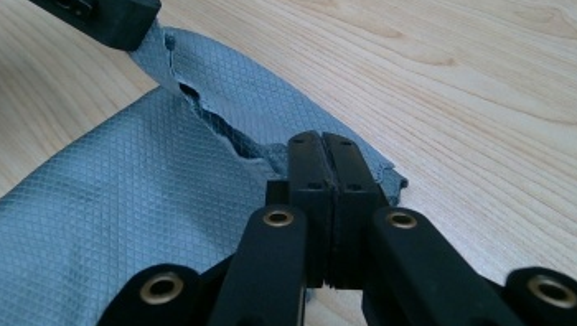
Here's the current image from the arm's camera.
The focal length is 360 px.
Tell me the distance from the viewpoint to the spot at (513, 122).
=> roughly 6.7 in
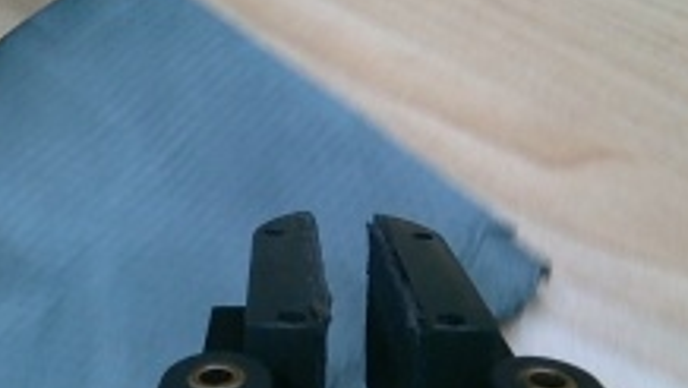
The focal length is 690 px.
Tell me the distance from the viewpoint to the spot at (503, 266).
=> roughly 5.4 in
